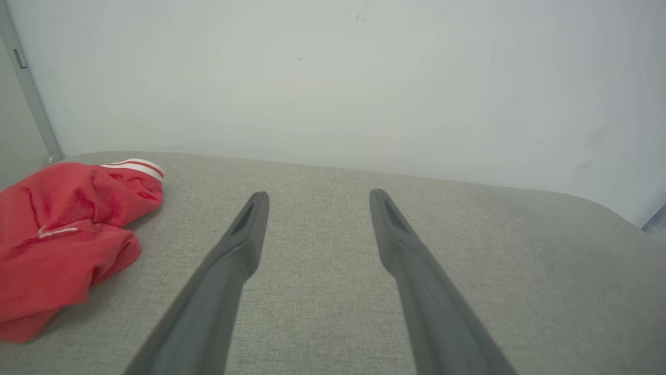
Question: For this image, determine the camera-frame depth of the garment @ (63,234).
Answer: about 7.1 in

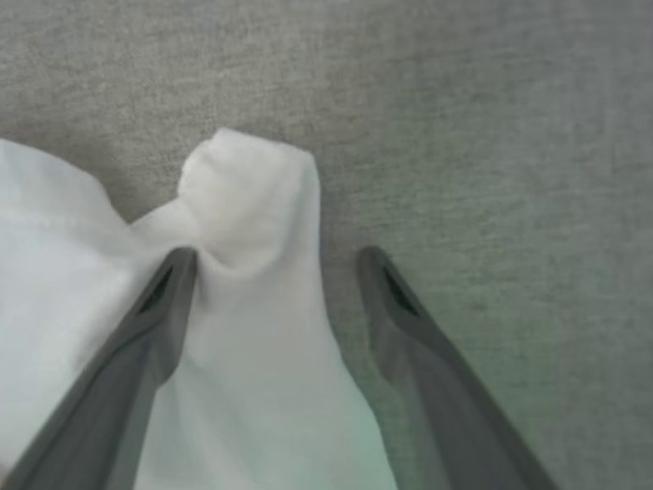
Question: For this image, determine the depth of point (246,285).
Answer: about 4.0 in

